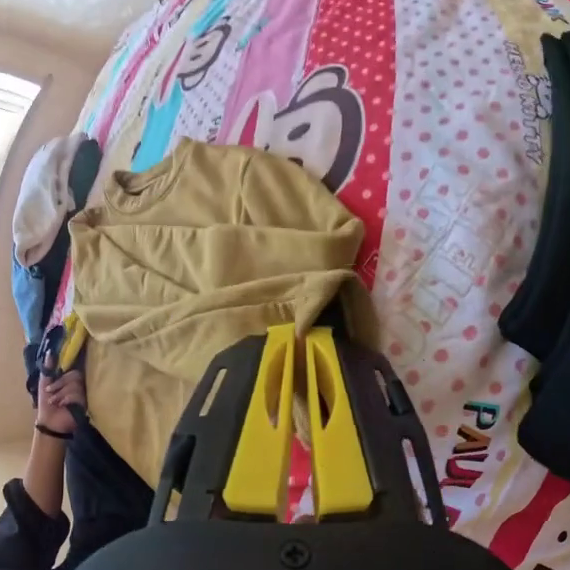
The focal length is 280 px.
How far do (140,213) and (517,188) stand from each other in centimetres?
44.5

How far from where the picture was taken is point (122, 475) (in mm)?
485

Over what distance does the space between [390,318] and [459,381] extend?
0.062m

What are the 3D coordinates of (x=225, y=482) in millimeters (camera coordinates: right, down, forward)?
(-15, 47, 56)

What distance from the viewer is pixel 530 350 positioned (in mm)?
117

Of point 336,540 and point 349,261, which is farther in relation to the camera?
point 349,261

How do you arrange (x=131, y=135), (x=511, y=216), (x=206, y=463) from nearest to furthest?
(x=206, y=463)
(x=511, y=216)
(x=131, y=135)

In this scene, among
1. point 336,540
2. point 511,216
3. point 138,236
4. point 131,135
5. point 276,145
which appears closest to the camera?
point 336,540

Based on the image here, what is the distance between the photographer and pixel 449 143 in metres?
0.182

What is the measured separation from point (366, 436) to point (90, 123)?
132.2 cm

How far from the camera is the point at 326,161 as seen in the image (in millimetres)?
242

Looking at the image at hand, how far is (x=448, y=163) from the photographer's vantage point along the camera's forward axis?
0.591ft

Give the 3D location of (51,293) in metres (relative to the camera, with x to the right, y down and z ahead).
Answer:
(-0.669, -0.008, 0.649)

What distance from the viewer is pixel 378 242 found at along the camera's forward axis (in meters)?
0.201

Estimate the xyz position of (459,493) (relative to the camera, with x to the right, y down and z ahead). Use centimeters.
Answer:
(11.1, 12.5, 12.1)

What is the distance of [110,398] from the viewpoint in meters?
0.354

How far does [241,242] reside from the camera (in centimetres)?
23.7

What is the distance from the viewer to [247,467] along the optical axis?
5.9 cm

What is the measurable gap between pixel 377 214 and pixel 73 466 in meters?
0.845

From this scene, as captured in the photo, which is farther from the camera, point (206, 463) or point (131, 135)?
point (131, 135)

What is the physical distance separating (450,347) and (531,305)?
59 mm

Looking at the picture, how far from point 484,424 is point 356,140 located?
240 millimetres

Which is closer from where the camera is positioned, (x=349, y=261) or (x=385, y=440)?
(x=385, y=440)
